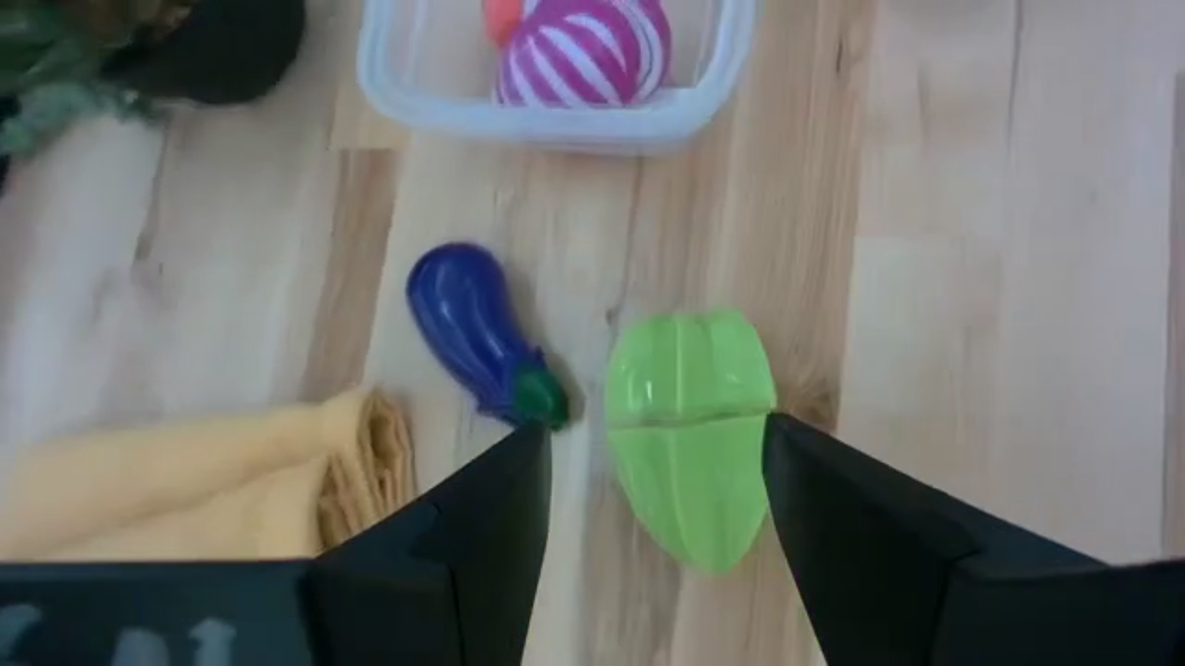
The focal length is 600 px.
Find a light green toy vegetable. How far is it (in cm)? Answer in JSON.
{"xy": [691, 431], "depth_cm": 16.3}
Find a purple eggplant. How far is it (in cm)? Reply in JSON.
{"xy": [474, 333], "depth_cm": 19.8}
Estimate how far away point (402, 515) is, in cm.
6.9
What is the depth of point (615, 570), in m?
0.203
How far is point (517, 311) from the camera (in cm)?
22.5
